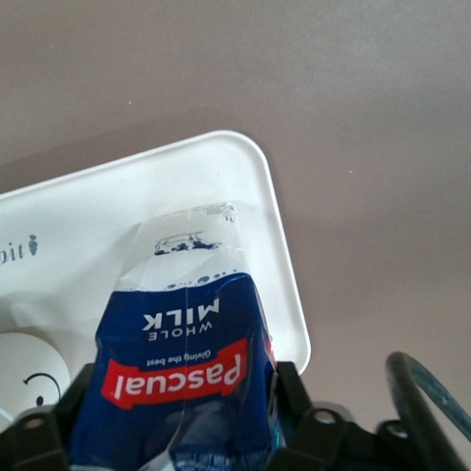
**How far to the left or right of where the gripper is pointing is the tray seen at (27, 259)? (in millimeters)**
135mm left or so.

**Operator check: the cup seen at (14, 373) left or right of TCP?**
The cup seen at (14, 373)? left.

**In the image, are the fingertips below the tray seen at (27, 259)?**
Yes.

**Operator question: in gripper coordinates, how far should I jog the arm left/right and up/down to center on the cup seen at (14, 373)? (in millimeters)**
You'd move 128mm left and 47mm down.

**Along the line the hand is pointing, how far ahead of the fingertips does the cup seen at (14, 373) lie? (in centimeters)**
Around 9.5cm forward.

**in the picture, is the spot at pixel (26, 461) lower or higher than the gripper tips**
In the picture, the spot at pixel (26, 461) appears lower than the gripper tips.

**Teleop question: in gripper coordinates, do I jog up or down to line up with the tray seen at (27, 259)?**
Go up.

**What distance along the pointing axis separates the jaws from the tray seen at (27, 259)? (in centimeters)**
Roughly 14.0cm ahead of the tips.

